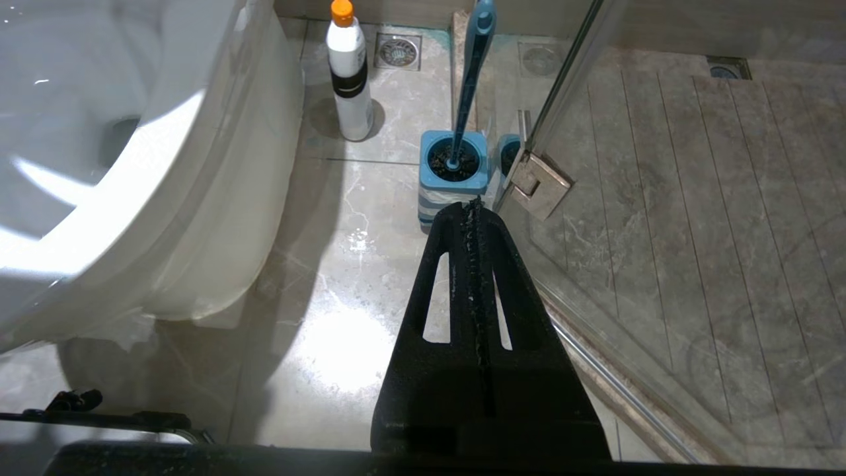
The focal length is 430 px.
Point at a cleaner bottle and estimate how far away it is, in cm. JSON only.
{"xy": [345, 37], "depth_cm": 63.6}
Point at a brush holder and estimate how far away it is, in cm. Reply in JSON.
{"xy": [447, 186], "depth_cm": 62.5}
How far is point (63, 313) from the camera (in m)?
0.331
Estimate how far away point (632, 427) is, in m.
0.649
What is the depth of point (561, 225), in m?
0.515
